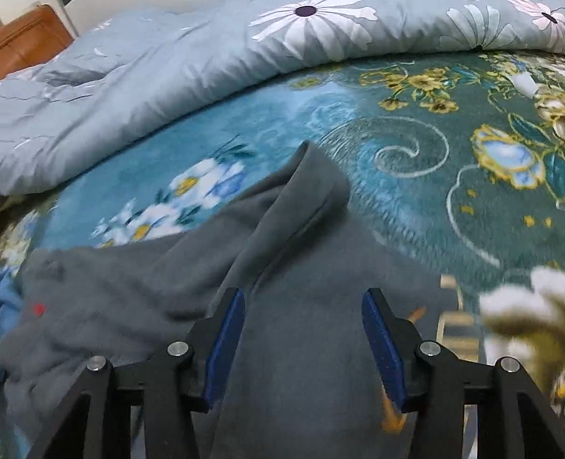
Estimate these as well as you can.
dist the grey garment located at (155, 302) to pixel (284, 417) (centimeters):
11
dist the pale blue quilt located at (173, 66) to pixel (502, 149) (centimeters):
50
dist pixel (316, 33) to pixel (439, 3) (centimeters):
22
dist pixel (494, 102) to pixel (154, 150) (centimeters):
46
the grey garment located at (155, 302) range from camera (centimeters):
18
